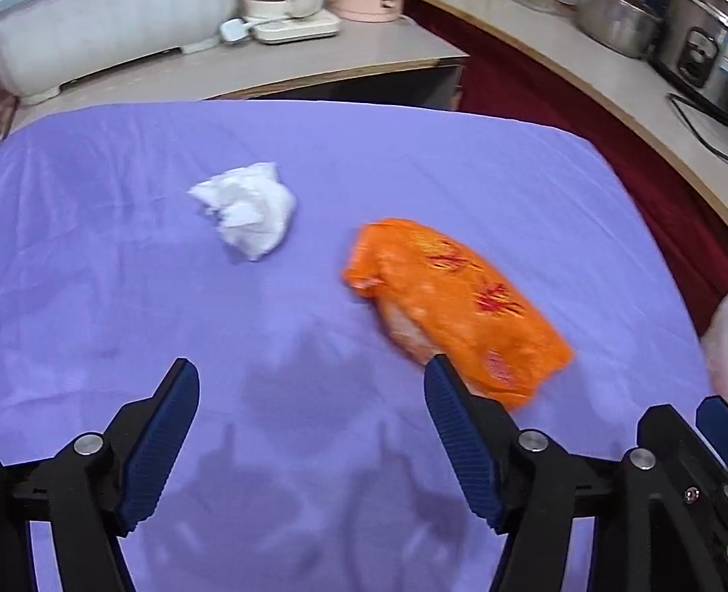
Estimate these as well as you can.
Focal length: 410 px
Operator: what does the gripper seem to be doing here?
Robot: it seems to be getting ready to pick something up off the table, though it isn't holding anything between its jaws yet.
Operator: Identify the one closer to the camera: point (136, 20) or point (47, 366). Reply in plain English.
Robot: Of point (136, 20) and point (47, 366), the one in front from the camera's view is point (47, 366).
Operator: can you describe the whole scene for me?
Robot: a table covered in a purple cloth has a crumpled white tissue and a shiny orange plastic packet with red markings on it. black gripper jaws with blue ribbed pads reach in from the bottom of the view. behind the table are counters with some appliances and metal pots, and dark red fabric hangs below one of them.
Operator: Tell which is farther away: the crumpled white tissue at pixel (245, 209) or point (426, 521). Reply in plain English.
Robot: Looking at the crumpled white tissue at pixel (245, 209) and point (426, 521), the one further back is the crumpled white tissue at pixel (245, 209).
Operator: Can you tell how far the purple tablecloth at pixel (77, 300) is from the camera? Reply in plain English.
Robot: The camera is separated from the purple tablecloth at pixel (77, 300) by 0.208 metres.
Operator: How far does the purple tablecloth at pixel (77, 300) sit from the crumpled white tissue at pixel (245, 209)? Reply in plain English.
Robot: The crumpled white tissue at pixel (245, 209) and the purple tablecloth at pixel (77, 300) sit about 0.125 metres from each other.
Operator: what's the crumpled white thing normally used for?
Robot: it looks like a tissue, which is normally used for wiping or cleaning things up.
